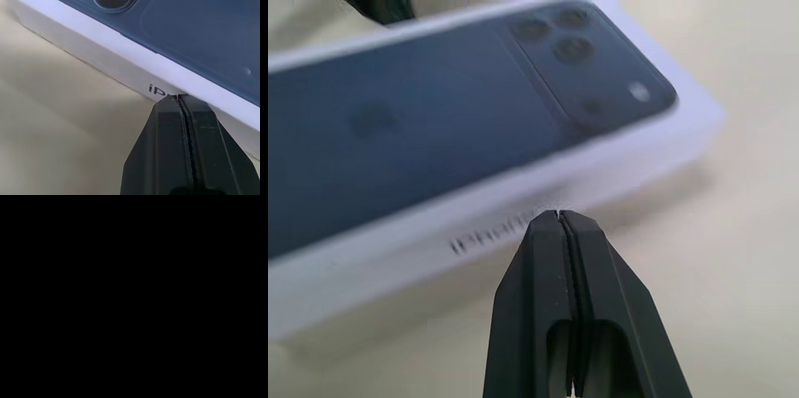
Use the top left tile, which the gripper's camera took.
(1) What's the z-distance of the white box near (x=103, y=60) from the camera in inches? Tell me briefly.
Solution: Its depth is about 4.4 inches.
(2) For this image, determine the depth of the point at (x=193, y=32). I need it in inches. Tell me briefly.
Solution: Approximately 4.0 inches.
(3) Roughly how far is the white box near (x=103, y=60) from the point at (x=88, y=63) in the actual scene in inches? Tell me briefly.
Solution: 0.5 inches
(4) Work out how far the point at (x=25, y=57) is from the camera's viewpoint. I need it in inches. Tell me briefly.
Solution: That's 4.8 inches.
(5) What depth does the camera see the point at (x=88, y=63) at in inches? Tell me briefly.
Solution: 4.8 inches or so.
(6) Distance of the point at (x=96, y=90) from the lens in inches? Tell me briefly.
Solution: 4.6 inches or so.
